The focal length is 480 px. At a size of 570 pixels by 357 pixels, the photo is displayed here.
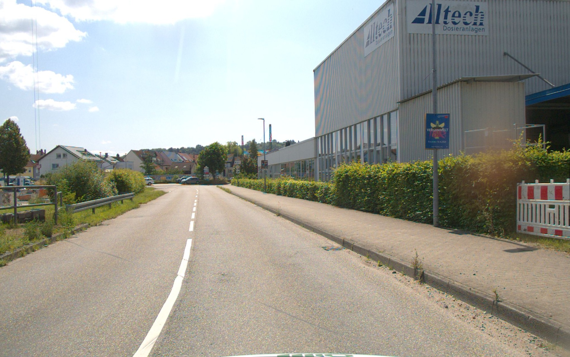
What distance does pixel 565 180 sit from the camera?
981 centimetres

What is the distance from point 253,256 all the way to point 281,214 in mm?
10135

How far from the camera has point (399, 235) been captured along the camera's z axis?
36.3 ft

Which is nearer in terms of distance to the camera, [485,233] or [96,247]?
[485,233]

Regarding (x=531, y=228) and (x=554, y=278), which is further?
(x=531, y=228)

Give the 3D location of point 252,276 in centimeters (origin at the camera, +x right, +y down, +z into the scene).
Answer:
(-58, 149, 745)

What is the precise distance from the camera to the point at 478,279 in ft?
20.9

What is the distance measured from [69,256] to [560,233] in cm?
973

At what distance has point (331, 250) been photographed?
10.3 m

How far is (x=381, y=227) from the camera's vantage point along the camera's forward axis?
41.4 feet

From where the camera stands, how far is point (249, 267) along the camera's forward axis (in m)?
8.23

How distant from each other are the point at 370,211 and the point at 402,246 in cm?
811

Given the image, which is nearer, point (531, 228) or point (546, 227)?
point (546, 227)

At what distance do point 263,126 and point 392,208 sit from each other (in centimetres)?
3005

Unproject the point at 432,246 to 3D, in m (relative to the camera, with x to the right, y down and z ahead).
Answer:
(2.74, 1.30, 9.17)

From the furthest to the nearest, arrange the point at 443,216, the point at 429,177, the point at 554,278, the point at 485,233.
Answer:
the point at 429,177 → the point at 443,216 → the point at 485,233 → the point at 554,278

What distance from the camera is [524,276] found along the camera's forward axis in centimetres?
637

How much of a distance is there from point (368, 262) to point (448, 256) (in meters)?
1.45

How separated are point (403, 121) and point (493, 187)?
11.0 meters

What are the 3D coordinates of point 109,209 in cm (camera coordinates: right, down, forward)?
(-901, 162, 2396)

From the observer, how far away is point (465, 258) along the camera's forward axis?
7.80 metres

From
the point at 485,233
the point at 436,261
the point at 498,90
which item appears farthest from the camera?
the point at 498,90

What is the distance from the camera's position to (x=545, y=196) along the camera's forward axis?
9105 mm
